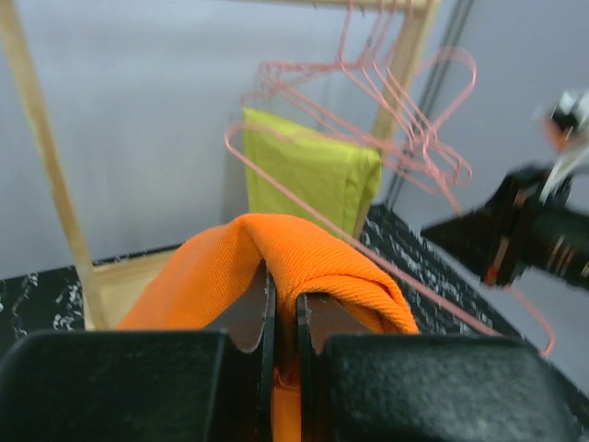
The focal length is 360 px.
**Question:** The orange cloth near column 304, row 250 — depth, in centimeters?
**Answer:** Approximately 11.0cm.

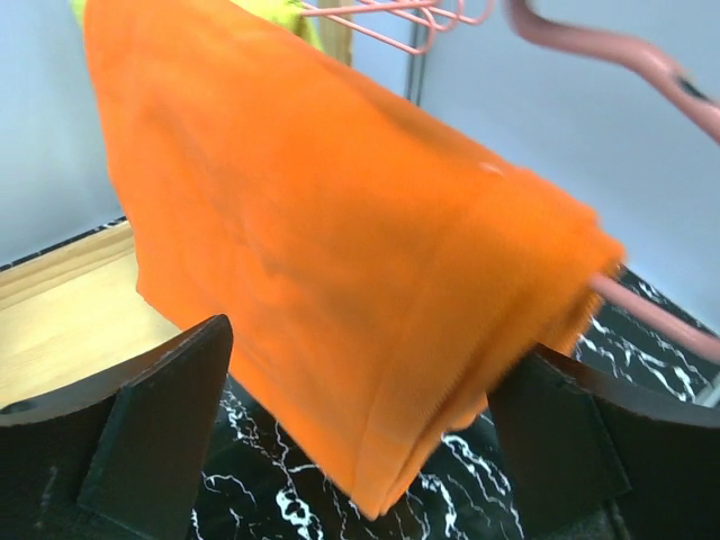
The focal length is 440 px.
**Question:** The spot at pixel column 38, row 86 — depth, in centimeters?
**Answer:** Approximately 51.9cm.

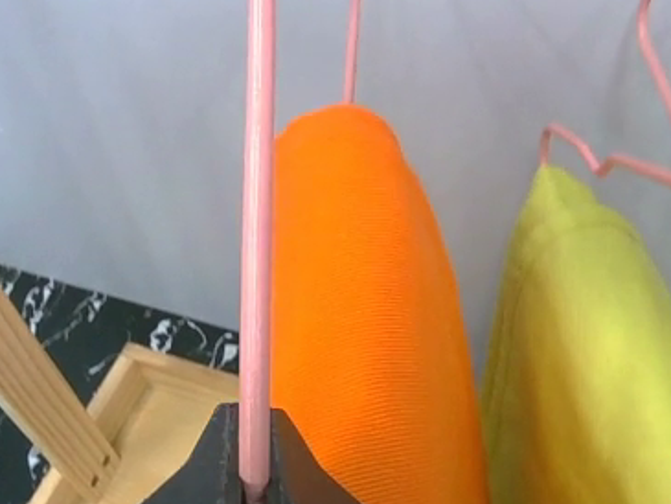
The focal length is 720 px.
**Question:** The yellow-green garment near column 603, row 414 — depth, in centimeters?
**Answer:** Approximately 26.4cm.

